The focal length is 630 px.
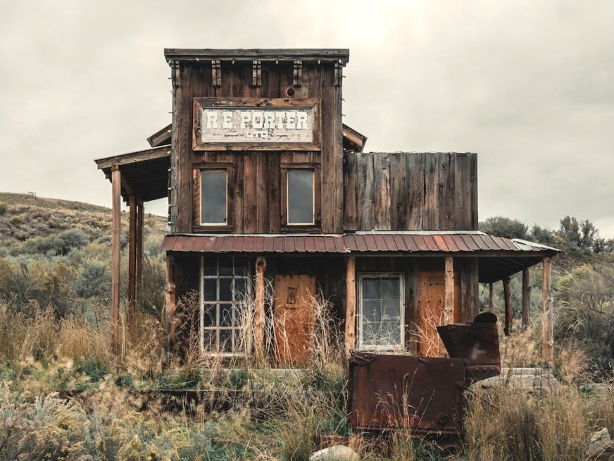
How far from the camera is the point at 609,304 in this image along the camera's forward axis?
15.4m

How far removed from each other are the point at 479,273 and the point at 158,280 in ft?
29.0

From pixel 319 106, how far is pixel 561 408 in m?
8.91

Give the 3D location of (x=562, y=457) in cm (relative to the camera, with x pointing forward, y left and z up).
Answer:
(660, -270, -239)

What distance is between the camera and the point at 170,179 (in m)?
14.3

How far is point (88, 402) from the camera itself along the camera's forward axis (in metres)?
8.07

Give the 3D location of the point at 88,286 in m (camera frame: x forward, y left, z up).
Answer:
(18.60, 6.51, -1.67)

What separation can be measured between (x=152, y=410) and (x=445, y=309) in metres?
6.99

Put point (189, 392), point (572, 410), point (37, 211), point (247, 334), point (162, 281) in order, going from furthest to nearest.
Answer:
point (37, 211), point (162, 281), point (247, 334), point (189, 392), point (572, 410)

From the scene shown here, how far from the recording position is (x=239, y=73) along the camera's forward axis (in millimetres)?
14213

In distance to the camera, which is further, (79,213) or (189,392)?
(79,213)

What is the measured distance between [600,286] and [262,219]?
9.52m

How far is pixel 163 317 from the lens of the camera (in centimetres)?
1415

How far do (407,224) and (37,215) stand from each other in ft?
103

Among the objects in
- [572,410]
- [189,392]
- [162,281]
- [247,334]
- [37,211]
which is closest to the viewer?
[572,410]

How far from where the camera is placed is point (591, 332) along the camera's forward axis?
48.1ft

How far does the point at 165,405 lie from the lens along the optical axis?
8.67 meters

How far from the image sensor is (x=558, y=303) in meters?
18.2

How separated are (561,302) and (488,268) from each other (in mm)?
3256

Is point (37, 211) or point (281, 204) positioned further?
point (37, 211)

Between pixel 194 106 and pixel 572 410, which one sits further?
pixel 194 106

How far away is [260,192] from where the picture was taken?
45.6 ft

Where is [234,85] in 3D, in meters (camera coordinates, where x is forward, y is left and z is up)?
(14.20, 1.64, 3.29)
